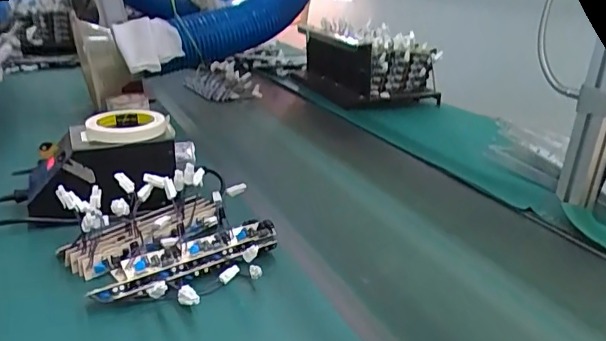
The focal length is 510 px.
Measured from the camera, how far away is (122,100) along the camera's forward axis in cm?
117.3

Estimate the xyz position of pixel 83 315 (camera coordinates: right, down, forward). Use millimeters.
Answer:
(-224, 147, 516)

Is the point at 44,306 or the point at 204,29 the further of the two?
the point at 204,29

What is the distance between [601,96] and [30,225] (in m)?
0.789

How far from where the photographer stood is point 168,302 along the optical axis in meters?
0.511

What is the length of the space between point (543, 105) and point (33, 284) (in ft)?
3.950

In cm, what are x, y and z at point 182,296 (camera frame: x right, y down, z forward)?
(-11.4, 12.0, 48.0)

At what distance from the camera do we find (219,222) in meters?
0.674

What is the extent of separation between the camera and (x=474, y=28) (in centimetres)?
128.9

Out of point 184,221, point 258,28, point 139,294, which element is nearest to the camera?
point 139,294

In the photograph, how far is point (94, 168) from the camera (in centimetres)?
66.7

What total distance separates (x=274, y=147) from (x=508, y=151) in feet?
1.497

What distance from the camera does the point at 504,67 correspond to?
131.9 centimetres

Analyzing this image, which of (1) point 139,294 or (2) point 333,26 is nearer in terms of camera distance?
(1) point 139,294

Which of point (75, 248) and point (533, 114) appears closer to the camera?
point (75, 248)

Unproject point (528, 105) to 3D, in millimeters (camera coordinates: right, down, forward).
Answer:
(585, -168, 1316)

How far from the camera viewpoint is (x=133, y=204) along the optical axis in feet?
1.946

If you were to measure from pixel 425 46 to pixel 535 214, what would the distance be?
0.679 metres

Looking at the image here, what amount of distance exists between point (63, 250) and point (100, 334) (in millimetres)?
117

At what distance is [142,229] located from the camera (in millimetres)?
602

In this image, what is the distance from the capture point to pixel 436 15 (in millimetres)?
1305

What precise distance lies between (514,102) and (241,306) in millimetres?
1063

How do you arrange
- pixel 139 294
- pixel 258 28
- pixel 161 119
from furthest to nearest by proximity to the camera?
pixel 258 28 > pixel 161 119 > pixel 139 294
